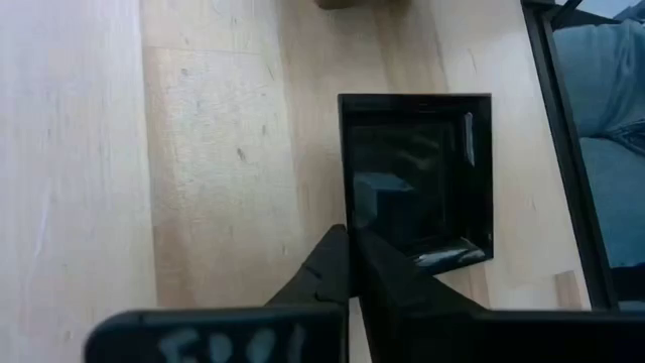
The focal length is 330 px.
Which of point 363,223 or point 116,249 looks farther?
point 363,223

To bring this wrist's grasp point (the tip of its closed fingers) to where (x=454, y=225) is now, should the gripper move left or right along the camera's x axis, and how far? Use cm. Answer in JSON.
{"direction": "right", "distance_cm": 4.0}

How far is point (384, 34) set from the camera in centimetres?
13.8

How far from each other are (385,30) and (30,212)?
0.138 m

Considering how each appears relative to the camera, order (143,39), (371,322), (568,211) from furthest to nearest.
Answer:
(568,211), (143,39), (371,322)

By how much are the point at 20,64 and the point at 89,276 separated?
0.205ft

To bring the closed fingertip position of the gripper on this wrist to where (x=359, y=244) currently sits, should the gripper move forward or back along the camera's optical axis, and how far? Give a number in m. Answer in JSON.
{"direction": "back", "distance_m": 0.018}

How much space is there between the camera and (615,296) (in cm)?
16.2

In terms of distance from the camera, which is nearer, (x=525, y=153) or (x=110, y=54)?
(x=110, y=54)

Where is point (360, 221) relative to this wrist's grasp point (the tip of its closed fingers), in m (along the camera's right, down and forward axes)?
(0.002, -0.006, 0.004)

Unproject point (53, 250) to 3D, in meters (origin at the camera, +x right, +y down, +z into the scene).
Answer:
(-0.073, 0.018, 0.087)

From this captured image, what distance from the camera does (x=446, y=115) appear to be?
123mm

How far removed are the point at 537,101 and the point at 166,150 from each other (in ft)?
0.574

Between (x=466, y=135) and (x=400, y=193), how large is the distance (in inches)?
1.33

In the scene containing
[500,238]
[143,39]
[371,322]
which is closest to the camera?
[371,322]

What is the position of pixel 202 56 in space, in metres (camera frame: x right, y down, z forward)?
(-0.041, -0.043, 0.109)

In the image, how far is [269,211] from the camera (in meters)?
0.109

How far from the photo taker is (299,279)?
0.225 ft

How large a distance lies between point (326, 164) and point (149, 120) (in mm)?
59

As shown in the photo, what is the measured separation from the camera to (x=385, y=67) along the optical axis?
13.5 cm

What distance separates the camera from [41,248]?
0.282 feet

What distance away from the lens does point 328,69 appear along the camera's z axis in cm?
12.6

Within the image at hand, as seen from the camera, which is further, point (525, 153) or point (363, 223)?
point (525, 153)

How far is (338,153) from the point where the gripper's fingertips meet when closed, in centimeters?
3.3

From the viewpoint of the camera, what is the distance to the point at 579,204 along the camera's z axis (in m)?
0.167

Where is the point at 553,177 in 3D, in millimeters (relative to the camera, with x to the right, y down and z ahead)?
(114, -3, 162)
